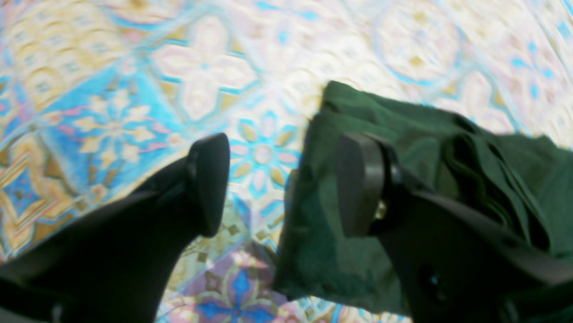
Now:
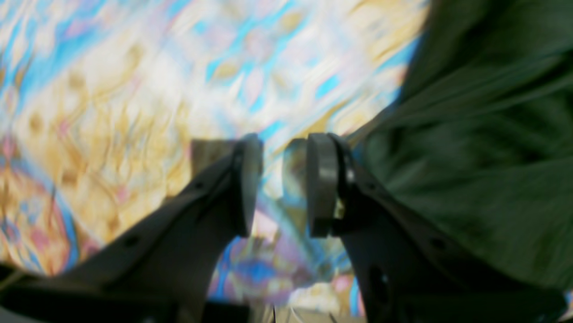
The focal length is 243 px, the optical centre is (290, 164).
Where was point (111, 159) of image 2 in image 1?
hidden
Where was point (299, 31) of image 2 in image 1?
[286, 150]
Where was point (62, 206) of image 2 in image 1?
hidden
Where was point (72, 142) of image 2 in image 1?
hidden
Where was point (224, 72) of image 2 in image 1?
[240, 175]
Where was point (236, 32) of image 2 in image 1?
[248, 152]
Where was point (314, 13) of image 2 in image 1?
[295, 140]
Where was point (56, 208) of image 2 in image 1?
hidden
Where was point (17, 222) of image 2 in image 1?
hidden
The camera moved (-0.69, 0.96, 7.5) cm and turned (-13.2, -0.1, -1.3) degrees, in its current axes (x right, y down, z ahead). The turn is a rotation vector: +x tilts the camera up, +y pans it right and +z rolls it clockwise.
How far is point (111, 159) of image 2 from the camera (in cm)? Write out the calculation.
In image 1: hidden, so can't triangulate
Depth ≈ 13.0 cm
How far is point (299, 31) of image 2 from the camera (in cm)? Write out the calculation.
In image 1: (286, 150)
Lens distortion: small
With the camera's turn undone = (286, 150) rotated by (13.2, 0.1, 1.3) degrees = (287, 92)
Disparity in y = 92 - 31 = 61 px
Pixels from centre = 92 - 164 = -72 px
Depth = (focal length × move down - pixels from centre × move ahead) / disparity = (243 × 0.96 - (-72) × 7.5) / 61 = (233.28 - (-540)) / 61 = 773.28 / 61 = 12.7 cm
